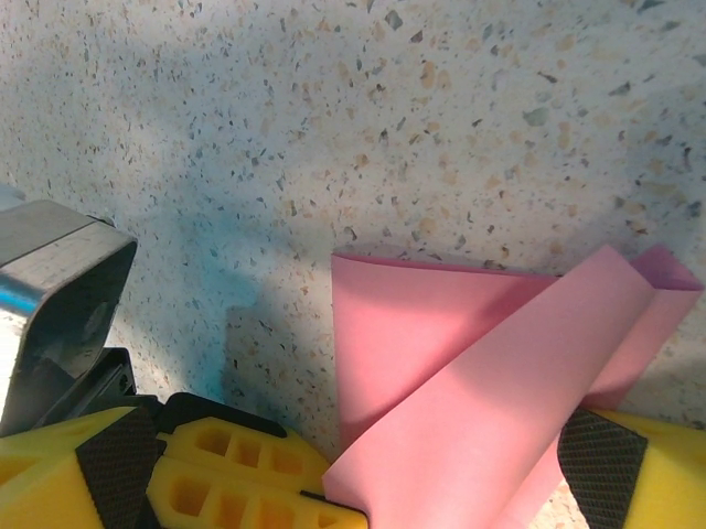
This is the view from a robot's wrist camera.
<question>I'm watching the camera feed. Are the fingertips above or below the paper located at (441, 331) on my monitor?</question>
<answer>below</answer>
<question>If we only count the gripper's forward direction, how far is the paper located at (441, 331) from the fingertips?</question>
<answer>1.8 centimetres</answer>
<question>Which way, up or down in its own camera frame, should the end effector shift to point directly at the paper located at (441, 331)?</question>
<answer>up</answer>
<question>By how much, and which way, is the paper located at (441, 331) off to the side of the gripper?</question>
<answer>1.9 centimetres right</answer>
